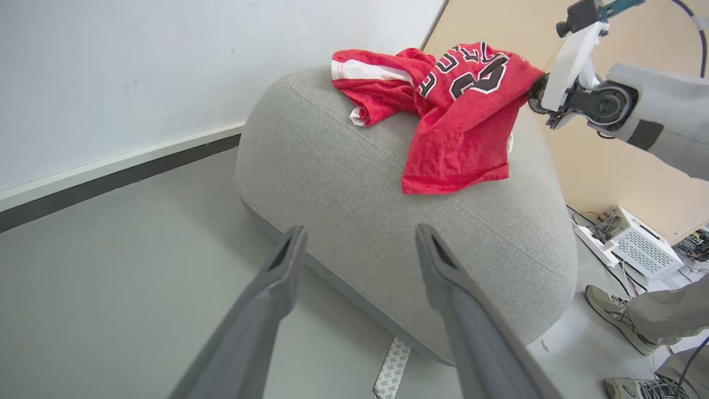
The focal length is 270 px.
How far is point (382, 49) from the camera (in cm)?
113.7
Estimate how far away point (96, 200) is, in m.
0.488
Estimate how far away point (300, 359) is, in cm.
45.1
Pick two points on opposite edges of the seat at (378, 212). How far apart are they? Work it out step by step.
True size ≈ 56.6 cm
Endpoints: (233, 180), (576, 257)
Apparent size = √((576 − 233)² + (257 − 180)²) = 352 px
